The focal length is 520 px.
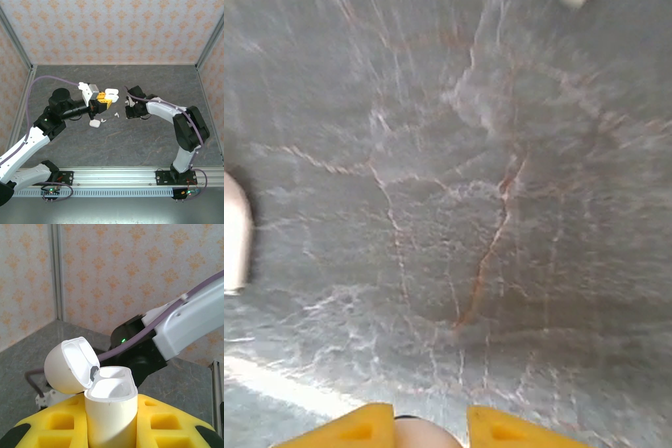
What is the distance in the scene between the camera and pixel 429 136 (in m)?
0.117

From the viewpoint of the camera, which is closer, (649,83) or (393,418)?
(393,418)

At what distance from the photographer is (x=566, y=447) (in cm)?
7.3

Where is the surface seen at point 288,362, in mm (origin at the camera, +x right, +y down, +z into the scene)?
(-40, 35, 129)

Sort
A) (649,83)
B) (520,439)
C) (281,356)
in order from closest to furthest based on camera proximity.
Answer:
(520,439) < (649,83) < (281,356)

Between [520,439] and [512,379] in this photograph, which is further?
[512,379]

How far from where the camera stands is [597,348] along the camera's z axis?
115 millimetres

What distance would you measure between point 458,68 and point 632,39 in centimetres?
3.7

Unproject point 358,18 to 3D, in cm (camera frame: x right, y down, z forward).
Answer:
(-2.0, -4.7, 11.8)

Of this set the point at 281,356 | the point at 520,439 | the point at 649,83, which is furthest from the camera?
the point at 281,356

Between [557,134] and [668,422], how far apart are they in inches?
2.67

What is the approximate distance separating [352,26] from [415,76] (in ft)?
0.062

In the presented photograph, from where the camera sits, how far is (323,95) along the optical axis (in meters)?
0.121

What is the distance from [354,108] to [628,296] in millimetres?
75

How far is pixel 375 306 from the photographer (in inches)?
4.85

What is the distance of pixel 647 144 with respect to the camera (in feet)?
0.358

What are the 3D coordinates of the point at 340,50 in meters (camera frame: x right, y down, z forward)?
(-0.025, -0.040, 0.119)

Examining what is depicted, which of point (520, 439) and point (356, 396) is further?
point (356, 396)

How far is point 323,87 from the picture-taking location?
0.121 metres

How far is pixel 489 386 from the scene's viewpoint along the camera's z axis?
120 millimetres

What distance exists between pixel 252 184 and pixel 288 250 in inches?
0.73

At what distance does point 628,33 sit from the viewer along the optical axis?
4.25 inches

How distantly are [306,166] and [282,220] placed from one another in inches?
0.58
